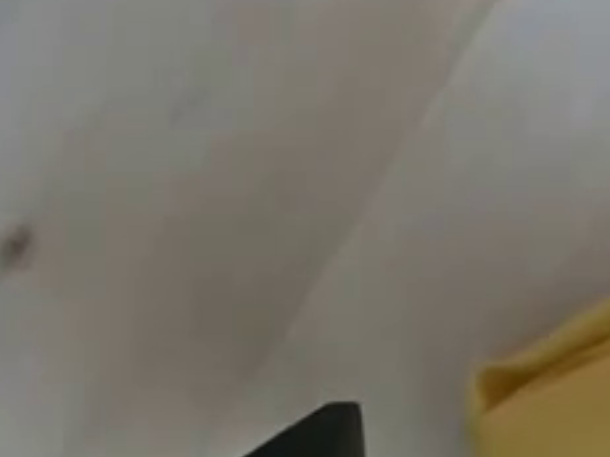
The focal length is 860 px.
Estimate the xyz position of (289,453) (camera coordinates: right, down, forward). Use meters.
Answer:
(-0.001, 0.023, 0.090)

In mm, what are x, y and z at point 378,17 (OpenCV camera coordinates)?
(9, -26, 106)

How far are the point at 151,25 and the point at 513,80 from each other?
4.4 centimetres

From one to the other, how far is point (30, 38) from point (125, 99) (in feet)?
0.039

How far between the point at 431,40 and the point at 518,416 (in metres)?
0.048

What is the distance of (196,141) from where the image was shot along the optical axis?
0.360 ft

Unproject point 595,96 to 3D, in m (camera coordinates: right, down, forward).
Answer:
(0.037, -0.017, 0.106)

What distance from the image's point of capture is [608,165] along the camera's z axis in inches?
4.25

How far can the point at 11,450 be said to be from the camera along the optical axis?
0.119 meters

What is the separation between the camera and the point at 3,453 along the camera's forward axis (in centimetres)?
11.9

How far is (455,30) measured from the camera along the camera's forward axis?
0.346 ft

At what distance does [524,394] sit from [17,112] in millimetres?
70

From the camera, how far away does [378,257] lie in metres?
0.112

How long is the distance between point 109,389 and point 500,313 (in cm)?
5.2

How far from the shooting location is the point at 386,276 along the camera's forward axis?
0.368ft

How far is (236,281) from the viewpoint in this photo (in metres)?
0.113

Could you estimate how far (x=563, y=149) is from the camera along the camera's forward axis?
108 millimetres
